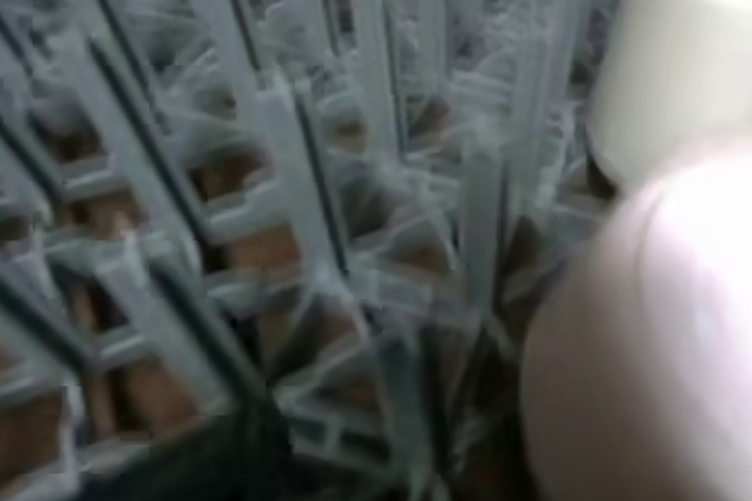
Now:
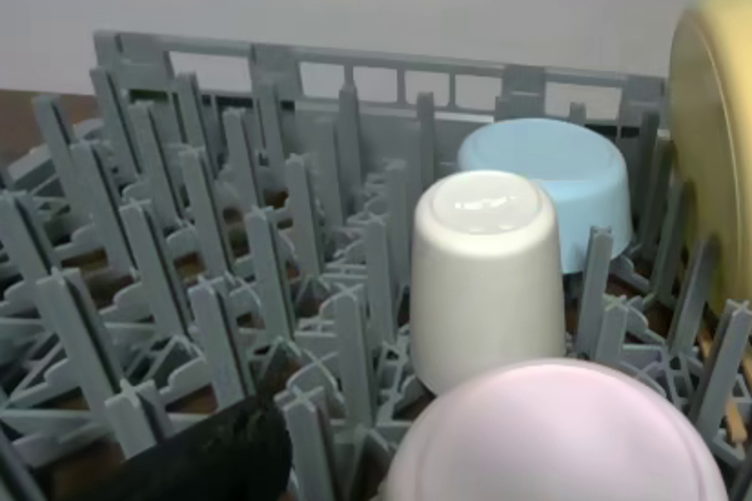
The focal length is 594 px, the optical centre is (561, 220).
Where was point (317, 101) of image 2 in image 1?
out of view
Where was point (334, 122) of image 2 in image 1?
out of view
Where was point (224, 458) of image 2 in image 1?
on the gripper
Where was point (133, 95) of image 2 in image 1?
out of view
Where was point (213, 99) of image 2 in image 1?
out of view
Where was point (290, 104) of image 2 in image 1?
out of view
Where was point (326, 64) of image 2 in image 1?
out of view
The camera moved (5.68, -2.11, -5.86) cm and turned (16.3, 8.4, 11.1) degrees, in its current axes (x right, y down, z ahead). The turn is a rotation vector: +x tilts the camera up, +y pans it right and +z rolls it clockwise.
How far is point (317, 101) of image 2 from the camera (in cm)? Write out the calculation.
In image 1: out of view, so can't triangulate
Estimated depth ≈ 44.0 cm
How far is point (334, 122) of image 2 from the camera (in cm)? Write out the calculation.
In image 1: out of view, so can't triangulate
Estimated depth ≈ 43.5 cm
